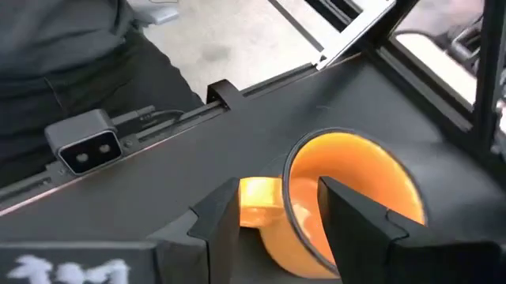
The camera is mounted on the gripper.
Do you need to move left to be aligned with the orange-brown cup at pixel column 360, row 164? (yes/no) no
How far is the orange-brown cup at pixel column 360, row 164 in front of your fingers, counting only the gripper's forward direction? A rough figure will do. 9 cm
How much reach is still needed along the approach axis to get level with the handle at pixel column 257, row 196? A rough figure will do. 5 cm
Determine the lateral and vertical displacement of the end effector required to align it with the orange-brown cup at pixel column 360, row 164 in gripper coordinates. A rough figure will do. right: 7 cm, then down: 3 cm
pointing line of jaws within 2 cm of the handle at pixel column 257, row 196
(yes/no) no
